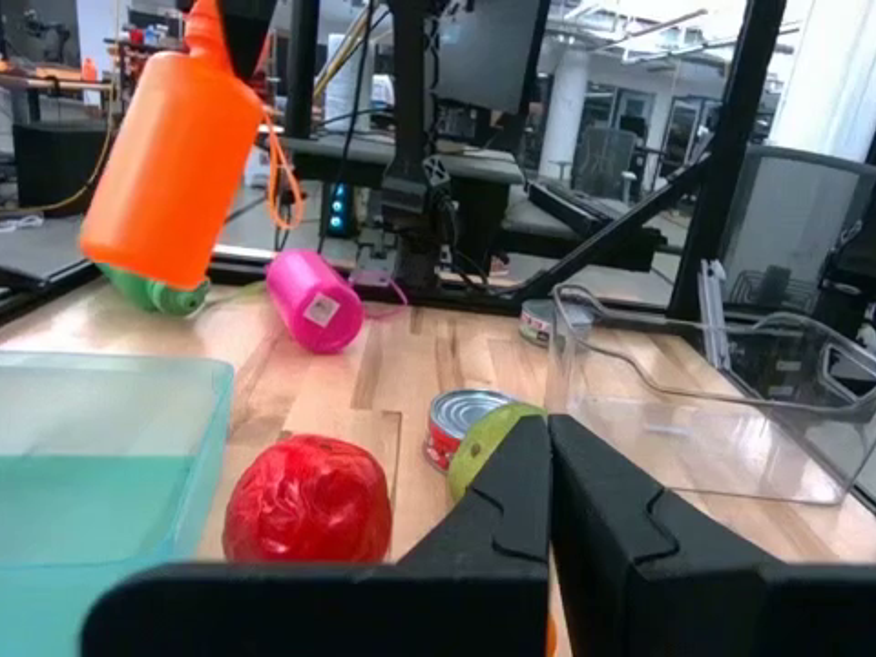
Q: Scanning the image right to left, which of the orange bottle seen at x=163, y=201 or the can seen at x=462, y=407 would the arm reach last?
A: The orange bottle
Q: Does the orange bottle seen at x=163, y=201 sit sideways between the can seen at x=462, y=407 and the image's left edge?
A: Yes
